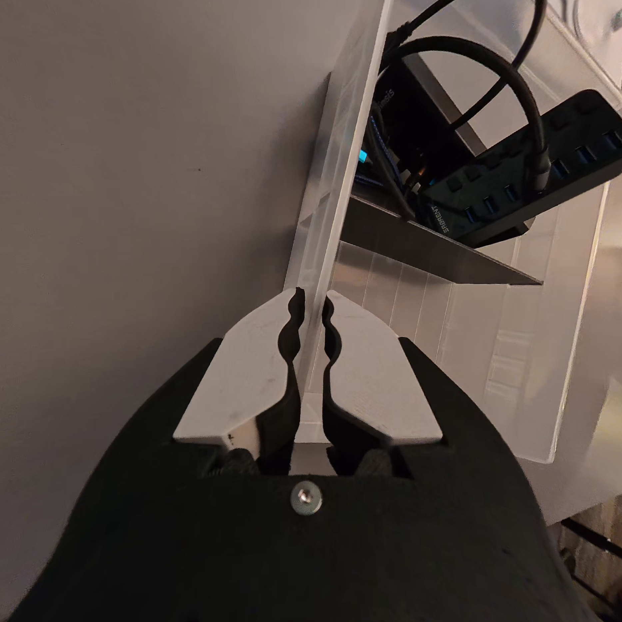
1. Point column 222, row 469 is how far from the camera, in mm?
61 millimetres
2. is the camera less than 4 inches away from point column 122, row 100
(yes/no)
no
